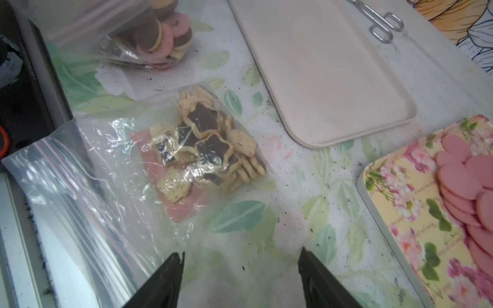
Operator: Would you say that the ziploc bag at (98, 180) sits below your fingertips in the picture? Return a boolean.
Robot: false
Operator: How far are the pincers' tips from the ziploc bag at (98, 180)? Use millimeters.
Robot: approx. 138 mm
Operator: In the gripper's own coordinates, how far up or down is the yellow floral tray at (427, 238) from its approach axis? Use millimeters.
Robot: 65 mm down
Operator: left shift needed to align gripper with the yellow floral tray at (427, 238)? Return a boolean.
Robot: false
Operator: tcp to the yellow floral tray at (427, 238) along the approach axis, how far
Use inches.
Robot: approx. 2.8 in
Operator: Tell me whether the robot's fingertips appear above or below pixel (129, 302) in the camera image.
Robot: above
